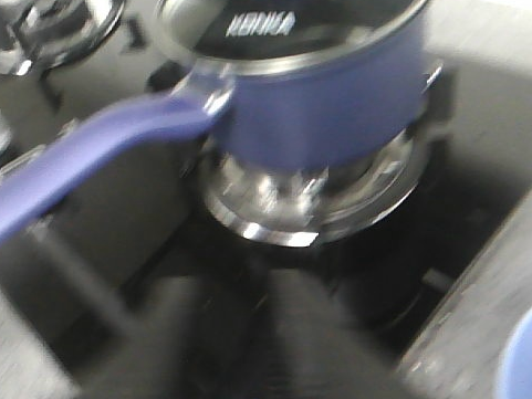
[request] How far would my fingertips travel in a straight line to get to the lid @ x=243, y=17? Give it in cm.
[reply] 22.9 centimeters
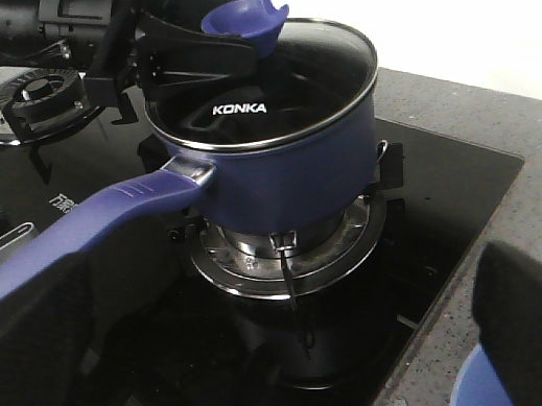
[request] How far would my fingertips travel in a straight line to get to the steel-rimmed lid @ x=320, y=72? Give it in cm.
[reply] 25.1 centimeters
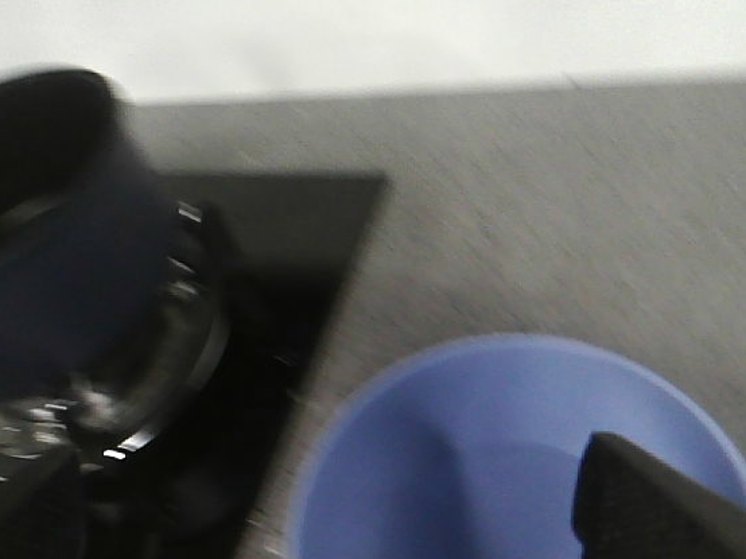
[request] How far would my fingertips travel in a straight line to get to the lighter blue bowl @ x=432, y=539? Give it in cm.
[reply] 16.8 centimeters
